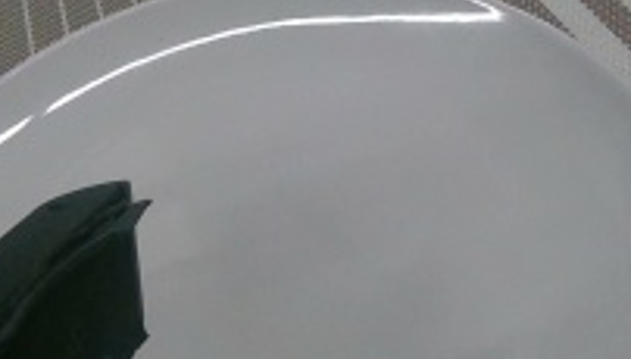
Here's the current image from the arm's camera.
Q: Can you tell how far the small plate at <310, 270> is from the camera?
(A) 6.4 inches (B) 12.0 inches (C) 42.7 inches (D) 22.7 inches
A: A
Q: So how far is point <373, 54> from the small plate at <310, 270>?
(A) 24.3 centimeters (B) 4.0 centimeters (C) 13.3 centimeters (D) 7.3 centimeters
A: D
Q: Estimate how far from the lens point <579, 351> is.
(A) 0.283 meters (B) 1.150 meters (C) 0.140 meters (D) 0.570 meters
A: C
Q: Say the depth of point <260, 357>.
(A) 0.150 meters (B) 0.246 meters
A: A
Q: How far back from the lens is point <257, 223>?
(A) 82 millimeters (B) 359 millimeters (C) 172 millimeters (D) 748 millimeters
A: C
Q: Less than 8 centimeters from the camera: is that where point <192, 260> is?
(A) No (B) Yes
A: A
